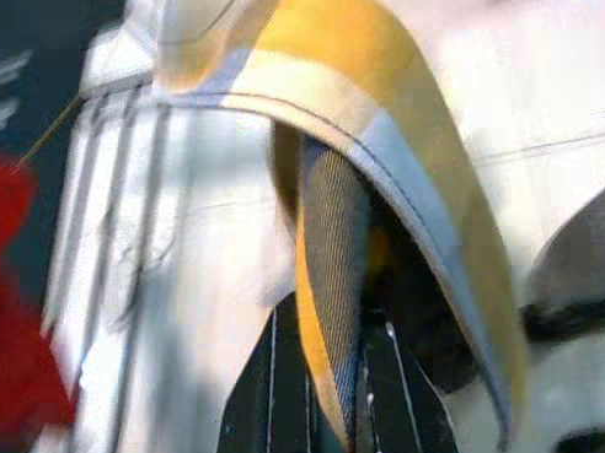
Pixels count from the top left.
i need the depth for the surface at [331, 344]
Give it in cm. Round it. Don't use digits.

eight centimetres

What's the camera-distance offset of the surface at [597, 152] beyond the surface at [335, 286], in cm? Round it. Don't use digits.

eighty-three centimetres

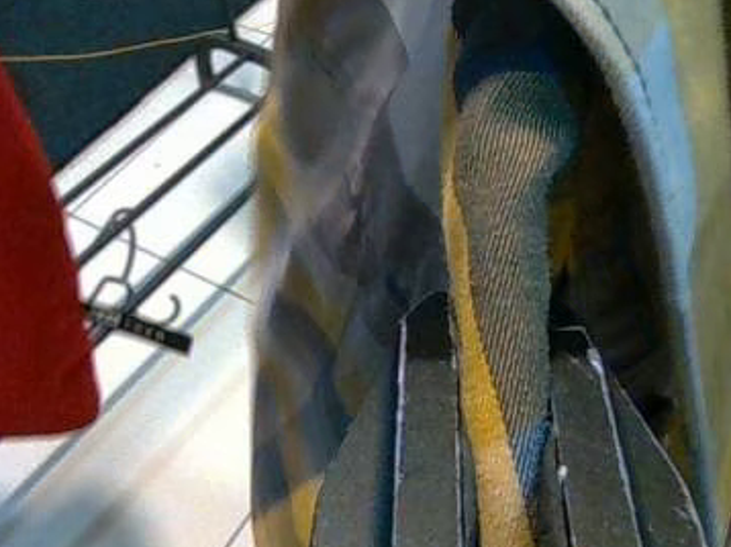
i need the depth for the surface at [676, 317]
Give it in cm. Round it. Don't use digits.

nine centimetres

